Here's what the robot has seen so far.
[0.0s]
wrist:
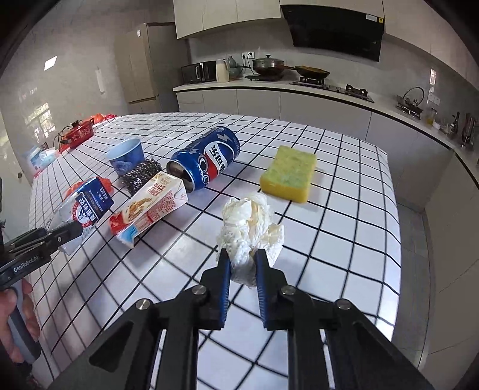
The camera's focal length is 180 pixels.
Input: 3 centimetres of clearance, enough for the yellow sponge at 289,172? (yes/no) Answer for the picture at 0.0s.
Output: No
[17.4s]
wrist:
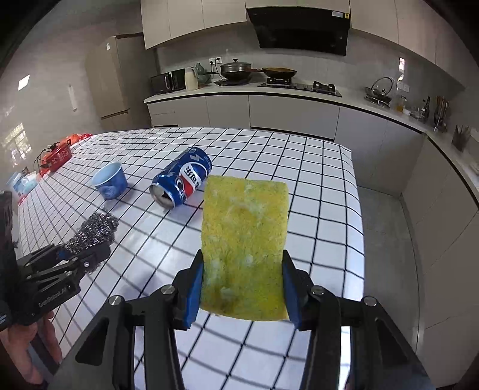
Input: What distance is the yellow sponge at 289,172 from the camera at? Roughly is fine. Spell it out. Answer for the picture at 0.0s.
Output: Twenty-four centimetres
